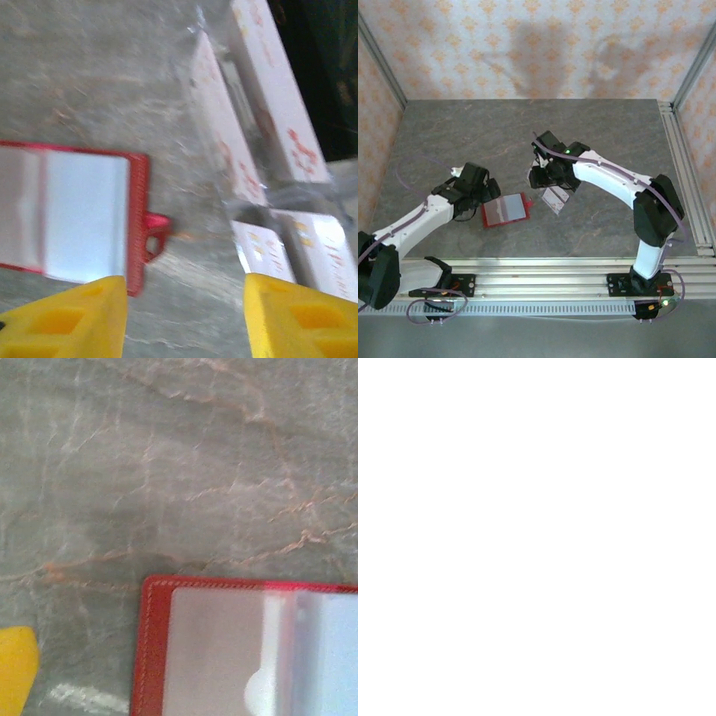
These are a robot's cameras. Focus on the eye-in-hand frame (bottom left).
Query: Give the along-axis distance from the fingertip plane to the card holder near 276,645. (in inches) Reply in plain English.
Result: The approach depth from the fingertips to the card holder near 276,645 is about 2.1 in.
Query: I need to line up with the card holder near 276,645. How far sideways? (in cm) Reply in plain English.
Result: Measured left/right from the fingertips, the card holder near 276,645 sits 3.5 cm to the right.
